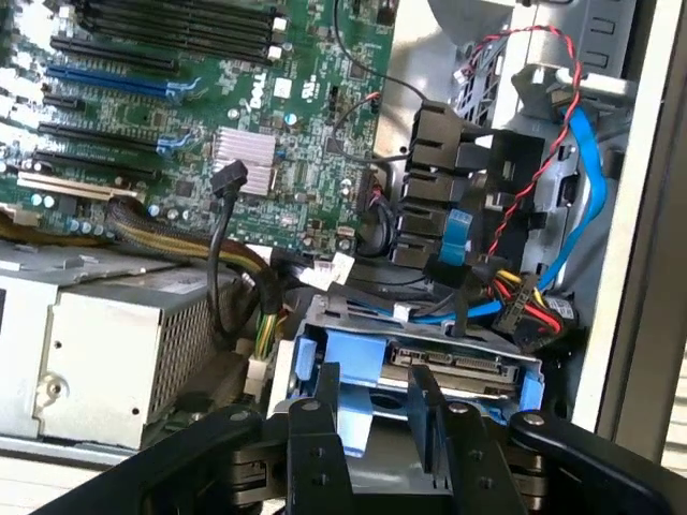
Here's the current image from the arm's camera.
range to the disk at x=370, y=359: 193 millimeters
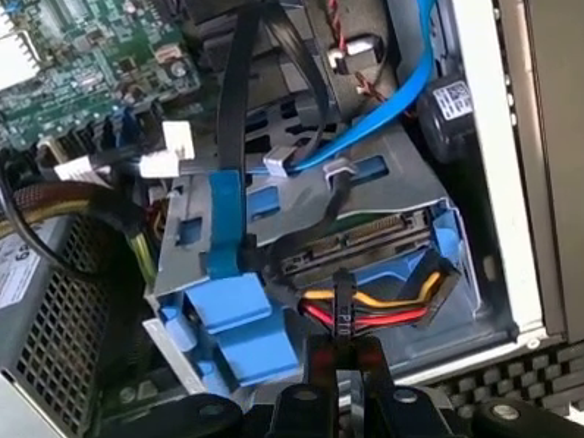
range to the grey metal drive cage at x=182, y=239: 233 millimeters
